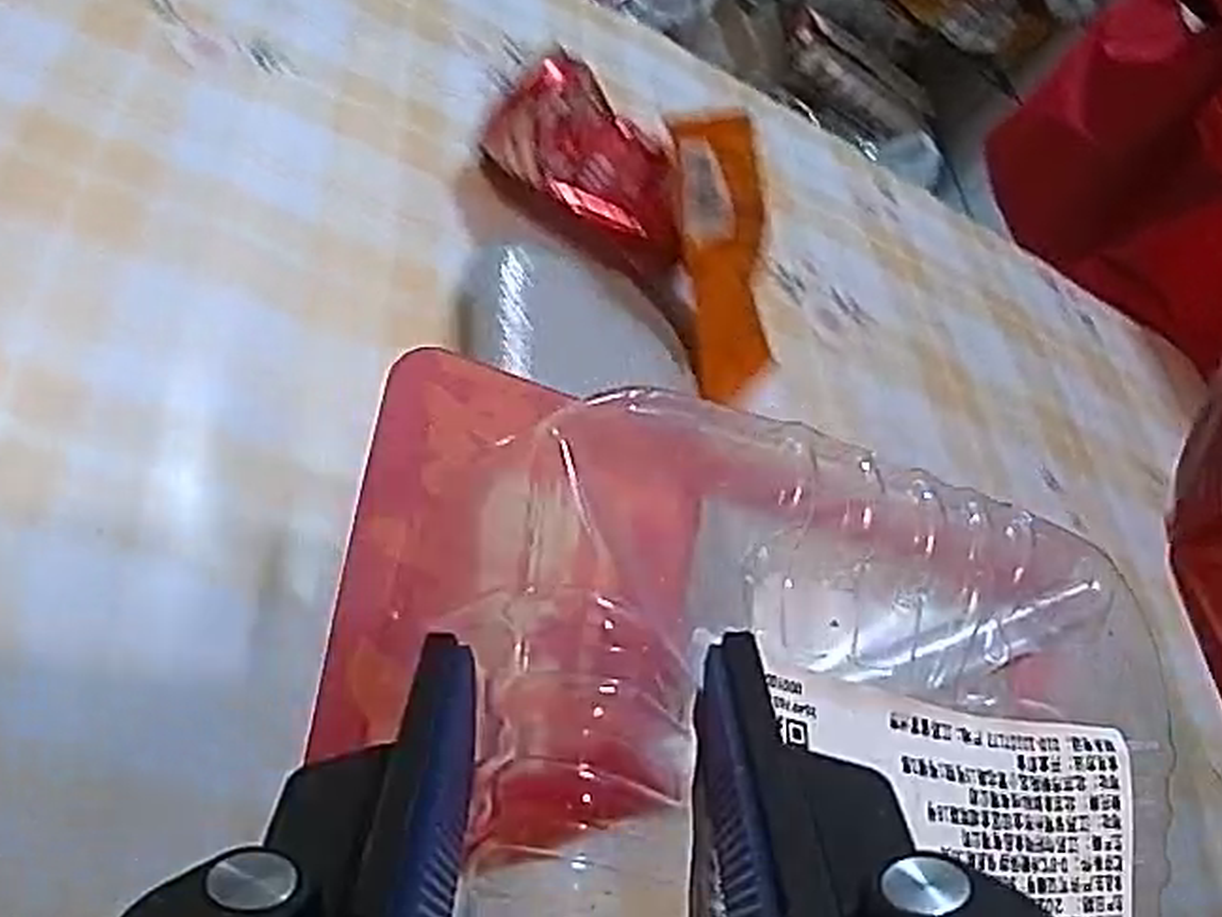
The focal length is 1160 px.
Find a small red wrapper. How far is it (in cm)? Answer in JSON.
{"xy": [564, 151], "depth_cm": 45.0}
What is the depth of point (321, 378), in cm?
34.7
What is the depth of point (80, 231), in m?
0.33
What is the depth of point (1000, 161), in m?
1.15
